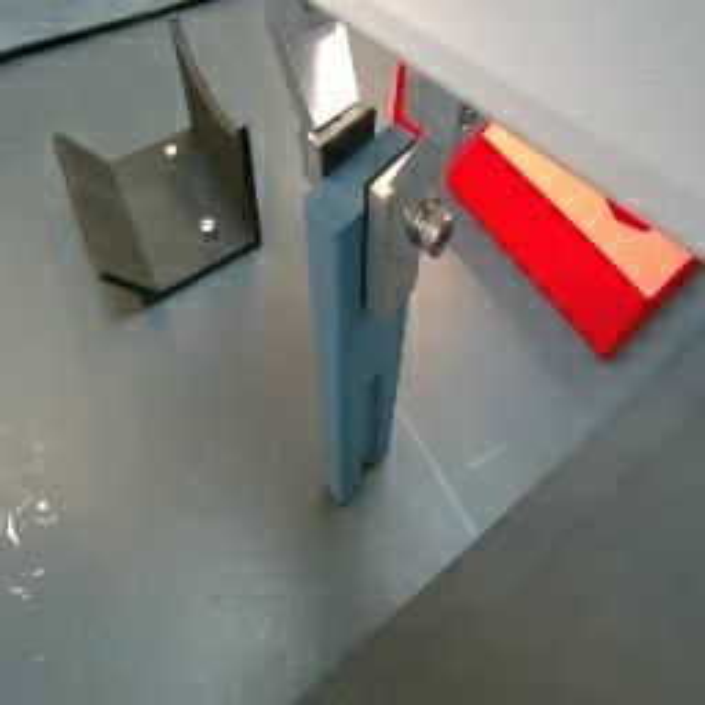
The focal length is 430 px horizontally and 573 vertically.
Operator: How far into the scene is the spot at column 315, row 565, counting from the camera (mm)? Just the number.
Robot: 223
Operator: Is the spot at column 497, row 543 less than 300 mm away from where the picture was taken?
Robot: Yes.
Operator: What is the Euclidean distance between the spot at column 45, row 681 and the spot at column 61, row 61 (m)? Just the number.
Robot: 0.414
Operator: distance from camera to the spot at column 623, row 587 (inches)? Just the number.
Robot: 6.6
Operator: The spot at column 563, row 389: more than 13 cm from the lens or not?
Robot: Yes.
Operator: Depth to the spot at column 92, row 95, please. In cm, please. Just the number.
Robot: 39.1
